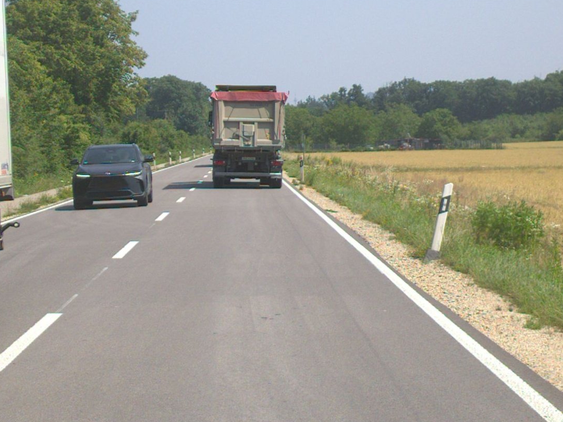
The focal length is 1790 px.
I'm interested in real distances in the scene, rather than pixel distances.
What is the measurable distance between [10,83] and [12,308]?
222 centimetres

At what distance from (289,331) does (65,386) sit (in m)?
3.73

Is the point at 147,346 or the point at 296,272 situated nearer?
the point at 147,346

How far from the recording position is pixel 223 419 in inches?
394

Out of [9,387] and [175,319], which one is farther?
[175,319]

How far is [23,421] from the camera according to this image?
9.87m

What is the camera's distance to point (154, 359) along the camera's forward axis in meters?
12.8

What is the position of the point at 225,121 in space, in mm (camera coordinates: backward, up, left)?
(-72466, 3612, 2264)

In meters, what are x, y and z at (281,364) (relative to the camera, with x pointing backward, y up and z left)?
(-12.48, -1.06, 0.00)

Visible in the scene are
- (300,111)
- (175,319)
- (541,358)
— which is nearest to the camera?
(541,358)

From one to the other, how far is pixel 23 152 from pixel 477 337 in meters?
4.90

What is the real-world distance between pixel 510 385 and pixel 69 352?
3.46 metres

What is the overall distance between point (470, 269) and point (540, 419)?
1250 centimetres

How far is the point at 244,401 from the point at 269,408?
1.03ft

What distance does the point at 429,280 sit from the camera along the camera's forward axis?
68.0 ft

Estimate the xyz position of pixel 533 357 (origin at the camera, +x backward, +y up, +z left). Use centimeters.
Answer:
(-1324, -108, -186)

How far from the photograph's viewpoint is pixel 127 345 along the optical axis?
1359 centimetres

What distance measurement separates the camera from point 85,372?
39.0 feet

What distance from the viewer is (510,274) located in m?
20.2

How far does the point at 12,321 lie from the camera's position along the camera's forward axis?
15.6 m

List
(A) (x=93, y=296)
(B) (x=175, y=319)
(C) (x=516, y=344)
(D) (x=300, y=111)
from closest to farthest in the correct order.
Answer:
1. (C) (x=516, y=344)
2. (B) (x=175, y=319)
3. (A) (x=93, y=296)
4. (D) (x=300, y=111)

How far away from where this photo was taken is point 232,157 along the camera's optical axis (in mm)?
61730

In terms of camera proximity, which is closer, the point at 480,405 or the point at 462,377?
the point at 480,405
